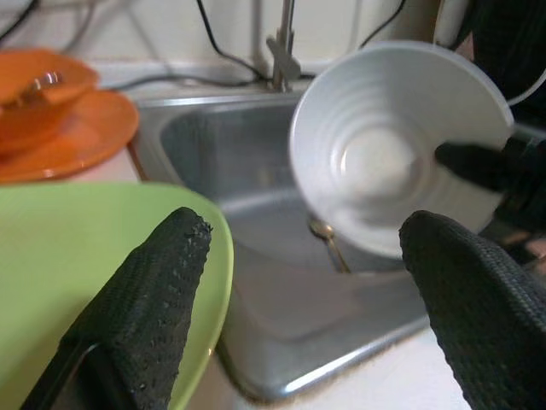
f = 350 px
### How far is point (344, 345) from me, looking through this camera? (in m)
I'd say 0.167 m.

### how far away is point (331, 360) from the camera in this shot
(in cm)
About 16.0 cm from the camera.

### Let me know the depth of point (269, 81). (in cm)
Close to 54.7 cm.

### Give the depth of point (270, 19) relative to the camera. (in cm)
The camera is 54.0 cm from point (270, 19).

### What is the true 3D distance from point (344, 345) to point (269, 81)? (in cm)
The distance is about 46.7 cm.

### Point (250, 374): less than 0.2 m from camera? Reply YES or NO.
YES

